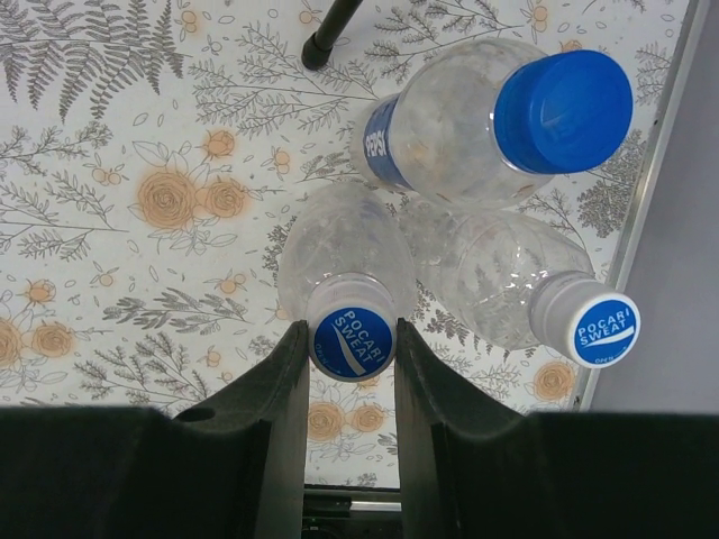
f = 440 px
Q: Could you figure out which of the cap at (563, 109) and the blue-and-white label at (353, 345) is farther away?
A. the cap
B. the blue-and-white label
A: B.
Q: How far away does the bottle at (498, 117) sit from the point where this was shot?
A. 121 millimetres
B. 242 millimetres
A: A.
Q: Can you estimate how wide the blue-and-white label at (353, 345) actually is?
A. 84 millimetres
B. 24 millimetres
C. 45 millimetres
A: B.
